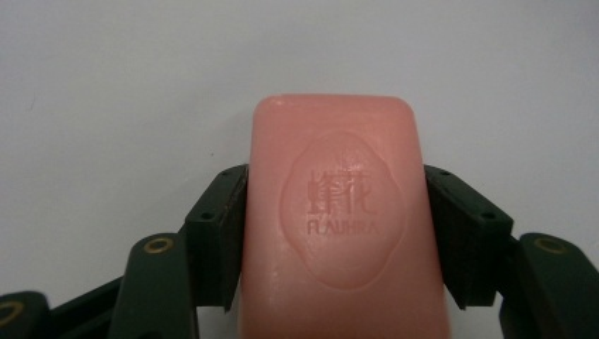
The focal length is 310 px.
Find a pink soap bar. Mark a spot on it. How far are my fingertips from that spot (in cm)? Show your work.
Where the fingertips would meet: at (325, 190), depth ≈ 11.4 cm
Pink soap bar: at (342, 280), depth ≈ 7.4 cm
Forward = object depth − fingertip depth = 7.4 − 11.4 = -4.0 cm
Right of the fingertips ≈ 0.1 cm
Down from the fingertips ≈ 1.9 cm
Straight-line distance = √(forward² + right² + down²) = √((-4.0)² + 0.1² + 1.9²) = 4.4 cm
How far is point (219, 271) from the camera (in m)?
0.069
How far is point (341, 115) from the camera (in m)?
0.088
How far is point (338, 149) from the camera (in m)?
0.085
